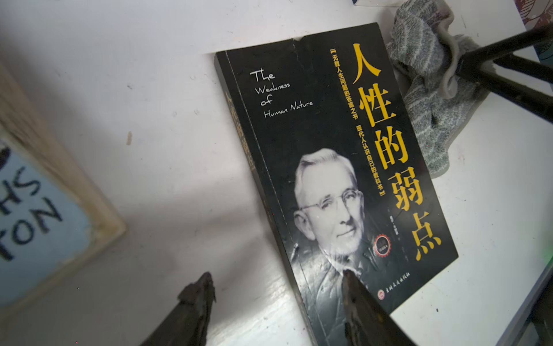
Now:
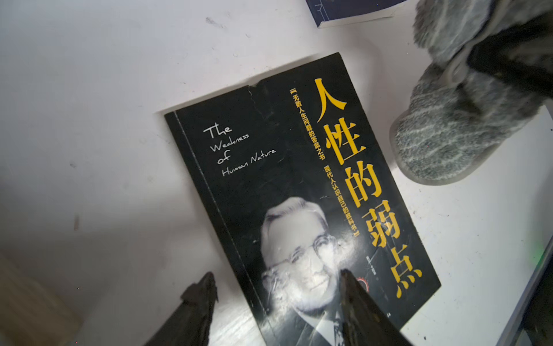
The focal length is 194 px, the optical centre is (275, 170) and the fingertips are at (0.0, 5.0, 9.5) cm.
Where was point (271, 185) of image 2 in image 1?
[307, 134]
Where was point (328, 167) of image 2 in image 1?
[360, 127]
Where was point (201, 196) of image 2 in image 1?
[244, 132]
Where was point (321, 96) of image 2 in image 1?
[358, 60]
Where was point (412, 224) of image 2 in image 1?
[435, 194]
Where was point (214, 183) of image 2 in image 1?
[256, 122]
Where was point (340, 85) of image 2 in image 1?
[376, 53]
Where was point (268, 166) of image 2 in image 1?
[305, 116]
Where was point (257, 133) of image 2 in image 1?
[298, 84]
